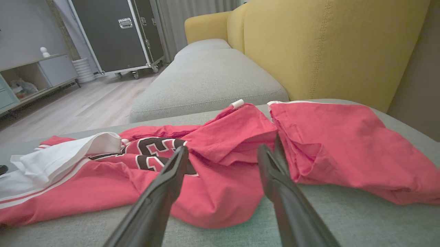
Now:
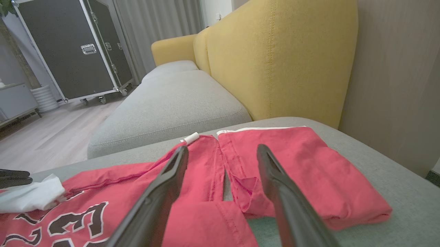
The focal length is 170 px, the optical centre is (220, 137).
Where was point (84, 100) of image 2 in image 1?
[119, 74]
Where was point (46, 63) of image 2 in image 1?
[86, 35]
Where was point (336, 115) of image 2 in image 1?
[384, 104]
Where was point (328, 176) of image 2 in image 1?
[391, 154]
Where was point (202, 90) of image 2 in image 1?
[239, 68]
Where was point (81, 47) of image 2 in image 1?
[119, 21]
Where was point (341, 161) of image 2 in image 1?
[404, 142]
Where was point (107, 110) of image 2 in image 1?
[140, 85]
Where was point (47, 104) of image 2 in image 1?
[85, 76]
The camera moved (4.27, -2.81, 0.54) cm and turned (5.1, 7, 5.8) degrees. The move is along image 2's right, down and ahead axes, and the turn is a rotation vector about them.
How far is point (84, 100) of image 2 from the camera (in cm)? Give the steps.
Match in image 1: (119, 74)
Lens distortion: small
Without the rotation = (119, 74) rotated by (-5.1, -7, -5.8) degrees = (86, 98)
Parallax in x = 86 − 84 = 2 px, too small to triangulate
Estimated depth ≈ 243.2 cm
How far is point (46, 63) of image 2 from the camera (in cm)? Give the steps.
Match in image 1: (86, 35)
Lens distortion: too large to triangulate
Estimated depth ≈ 194.3 cm
